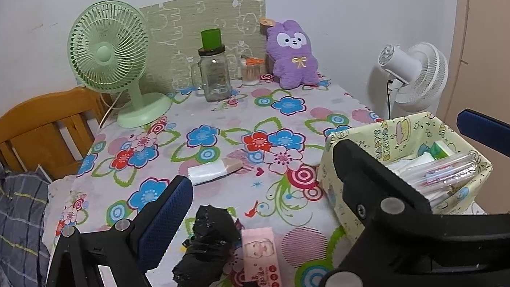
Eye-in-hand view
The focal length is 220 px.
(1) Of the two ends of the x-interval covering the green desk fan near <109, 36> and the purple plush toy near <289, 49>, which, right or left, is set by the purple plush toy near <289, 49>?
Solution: Right
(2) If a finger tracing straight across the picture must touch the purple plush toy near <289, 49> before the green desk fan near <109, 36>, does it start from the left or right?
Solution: Right
